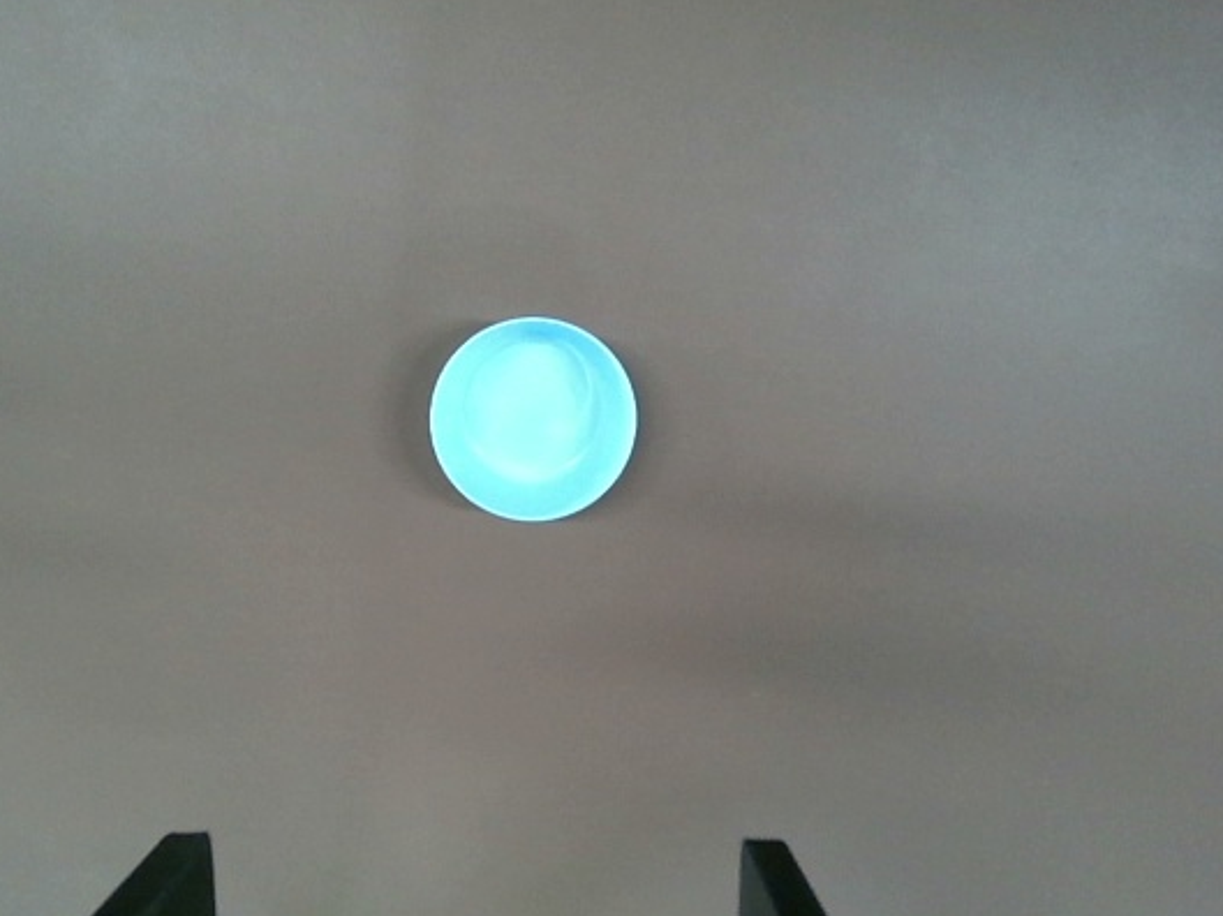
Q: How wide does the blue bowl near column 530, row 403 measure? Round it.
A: 0.12 m
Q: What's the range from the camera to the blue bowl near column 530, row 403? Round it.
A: 0.56 m
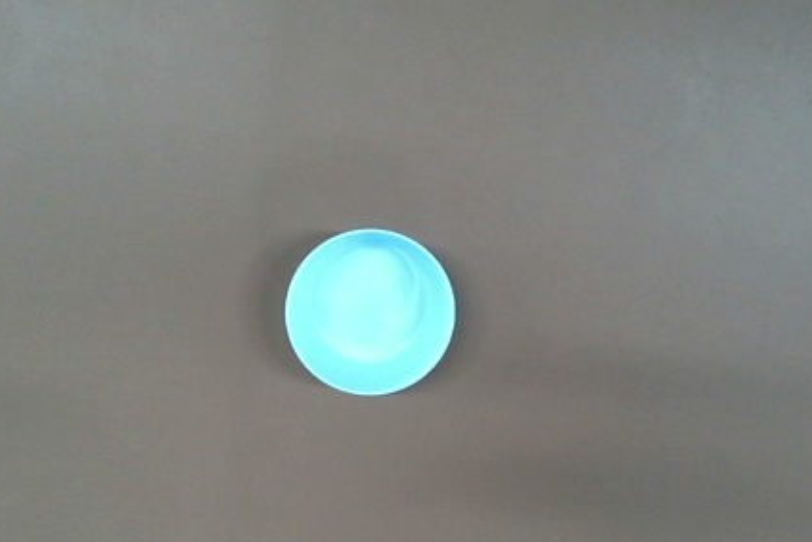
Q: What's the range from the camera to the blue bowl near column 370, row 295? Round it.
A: 0.56 m
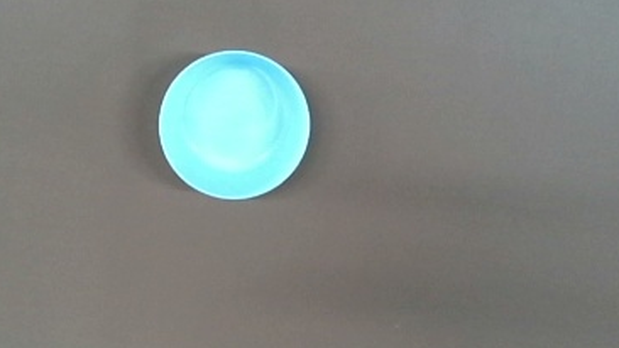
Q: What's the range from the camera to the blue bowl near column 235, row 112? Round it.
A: 0.56 m
